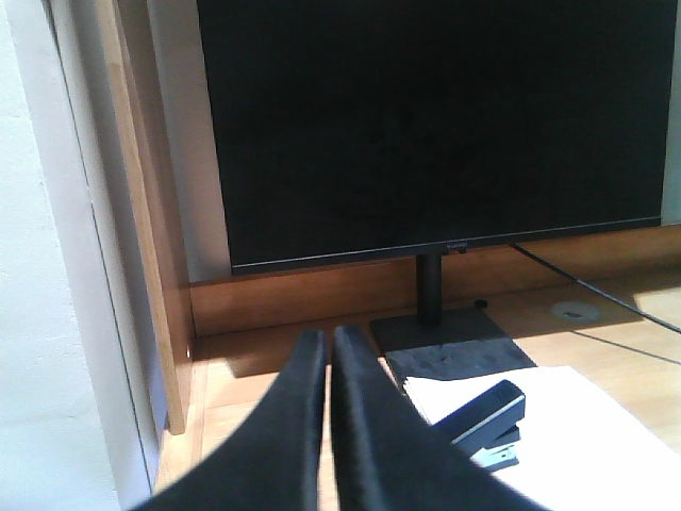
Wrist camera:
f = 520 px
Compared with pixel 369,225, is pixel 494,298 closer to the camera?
No.
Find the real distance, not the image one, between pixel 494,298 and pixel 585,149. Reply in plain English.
Estimated: 0.285 metres.
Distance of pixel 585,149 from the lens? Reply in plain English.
0.630 metres, roughly.
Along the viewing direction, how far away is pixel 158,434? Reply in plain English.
Roughly 0.600 metres.
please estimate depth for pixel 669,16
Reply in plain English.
Roughly 0.592 metres.
